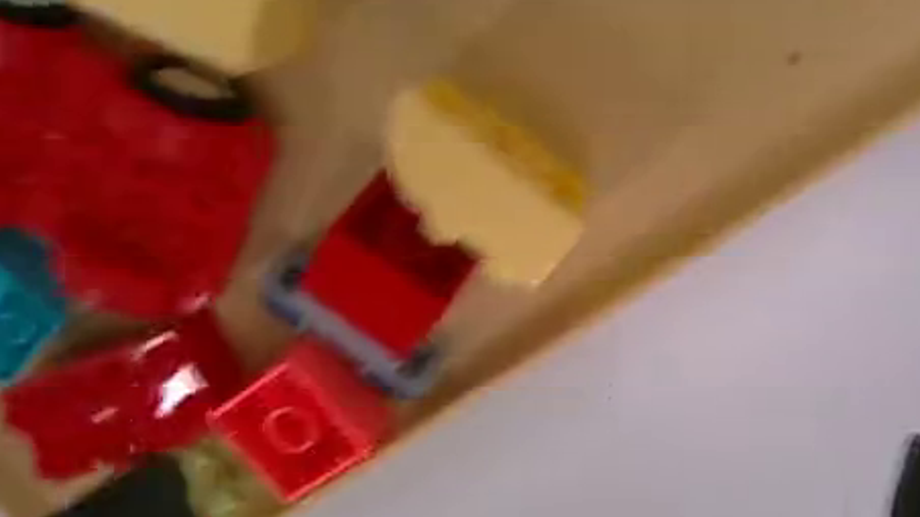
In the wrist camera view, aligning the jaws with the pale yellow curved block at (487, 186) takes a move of 1.1 cm left and 0.2 cm up.
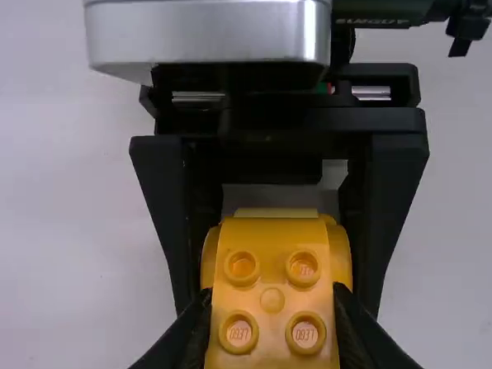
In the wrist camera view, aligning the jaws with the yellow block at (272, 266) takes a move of 0.0 cm left and 1.3 cm up.
